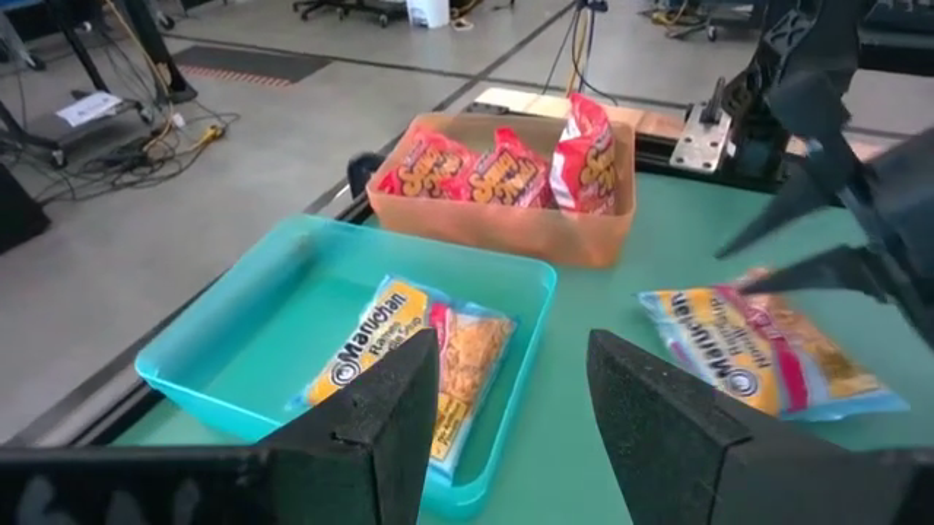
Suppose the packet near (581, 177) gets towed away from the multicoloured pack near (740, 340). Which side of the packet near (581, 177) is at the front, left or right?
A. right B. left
B. left
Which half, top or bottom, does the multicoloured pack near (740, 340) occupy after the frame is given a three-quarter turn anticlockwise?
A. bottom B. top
A. bottom
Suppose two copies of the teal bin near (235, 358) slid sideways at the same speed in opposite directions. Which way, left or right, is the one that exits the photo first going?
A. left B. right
A. left
